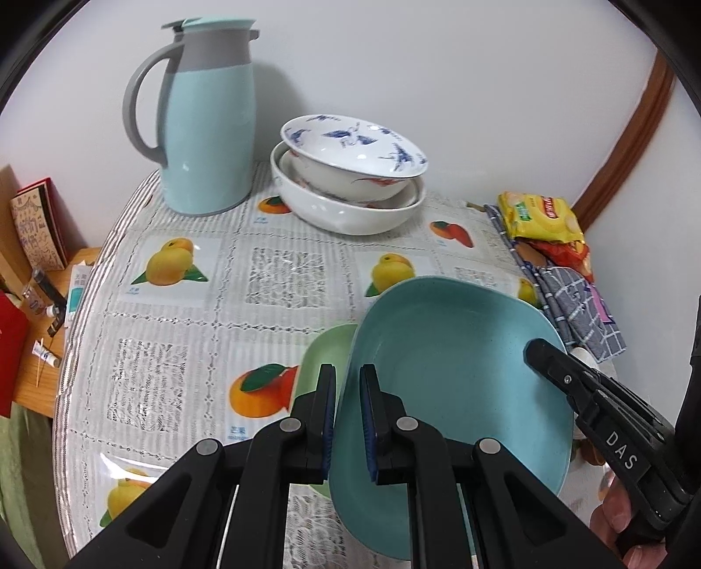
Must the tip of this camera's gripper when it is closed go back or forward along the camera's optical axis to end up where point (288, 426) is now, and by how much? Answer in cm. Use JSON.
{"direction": "back", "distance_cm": 5.5}

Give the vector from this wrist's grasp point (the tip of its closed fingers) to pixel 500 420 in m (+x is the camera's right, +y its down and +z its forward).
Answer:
(0.100, 0.041, 0.012)

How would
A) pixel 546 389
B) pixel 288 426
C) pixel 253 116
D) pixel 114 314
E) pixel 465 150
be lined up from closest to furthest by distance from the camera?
pixel 288 426 < pixel 546 389 < pixel 114 314 < pixel 253 116 < pixel 465 150

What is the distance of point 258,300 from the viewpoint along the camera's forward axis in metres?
0.242

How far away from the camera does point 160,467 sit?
141 mm

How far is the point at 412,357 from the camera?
0.155 meters

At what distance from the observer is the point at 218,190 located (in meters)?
0.272

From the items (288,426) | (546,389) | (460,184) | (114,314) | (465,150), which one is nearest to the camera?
(288,426)

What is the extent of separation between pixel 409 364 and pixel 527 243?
46.4cm

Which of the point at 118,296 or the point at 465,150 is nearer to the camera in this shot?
the point at 118,296

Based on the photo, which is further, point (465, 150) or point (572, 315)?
point (465, 150)

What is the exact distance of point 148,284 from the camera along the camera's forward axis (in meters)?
0.217

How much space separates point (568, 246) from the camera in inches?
16.45

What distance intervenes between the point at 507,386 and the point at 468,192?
45.3cm

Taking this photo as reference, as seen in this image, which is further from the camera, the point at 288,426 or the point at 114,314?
the point at 114,314

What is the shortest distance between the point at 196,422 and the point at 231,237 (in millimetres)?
196

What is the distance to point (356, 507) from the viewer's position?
0.091 metres

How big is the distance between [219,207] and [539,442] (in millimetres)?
384

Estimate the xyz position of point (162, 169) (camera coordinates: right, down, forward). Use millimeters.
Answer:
(-213, -158, 230)

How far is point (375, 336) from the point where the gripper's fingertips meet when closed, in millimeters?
29

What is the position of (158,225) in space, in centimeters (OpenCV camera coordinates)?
(-22.7, -9.6, 25.9)

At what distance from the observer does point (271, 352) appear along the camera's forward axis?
0.724 ft

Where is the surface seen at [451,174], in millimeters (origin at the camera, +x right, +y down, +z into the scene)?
(200, -248, 441)

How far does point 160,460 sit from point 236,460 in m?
0.155

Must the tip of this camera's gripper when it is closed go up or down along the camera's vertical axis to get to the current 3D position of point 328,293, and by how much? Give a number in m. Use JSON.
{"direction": "up", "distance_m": 0.045}

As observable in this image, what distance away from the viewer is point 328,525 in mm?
154

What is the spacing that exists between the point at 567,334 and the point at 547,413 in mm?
288
